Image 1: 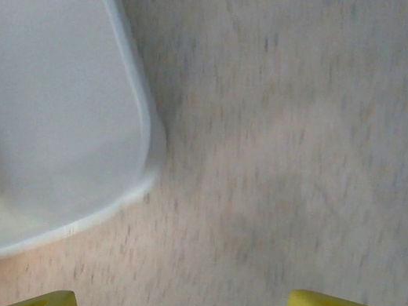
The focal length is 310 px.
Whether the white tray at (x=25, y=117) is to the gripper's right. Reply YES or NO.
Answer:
NO.
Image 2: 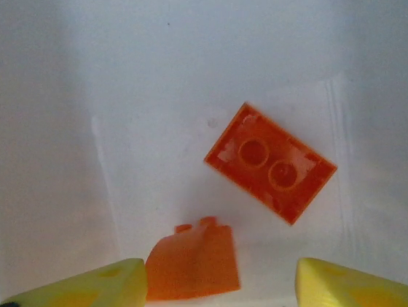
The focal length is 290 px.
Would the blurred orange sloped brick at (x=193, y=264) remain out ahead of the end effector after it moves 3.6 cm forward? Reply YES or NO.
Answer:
NO.
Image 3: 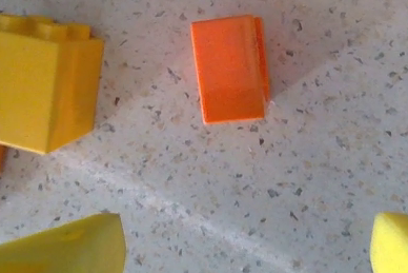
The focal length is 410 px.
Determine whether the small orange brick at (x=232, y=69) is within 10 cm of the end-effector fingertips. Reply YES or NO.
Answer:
YES.
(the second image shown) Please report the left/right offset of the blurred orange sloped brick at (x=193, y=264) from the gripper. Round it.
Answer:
Left by 1 cm.
